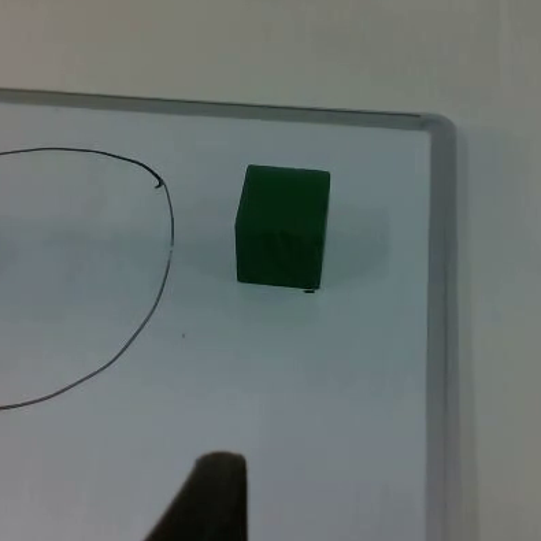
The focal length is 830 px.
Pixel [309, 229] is five centimetres above the table.
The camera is thirty-seven centimetres above the table.
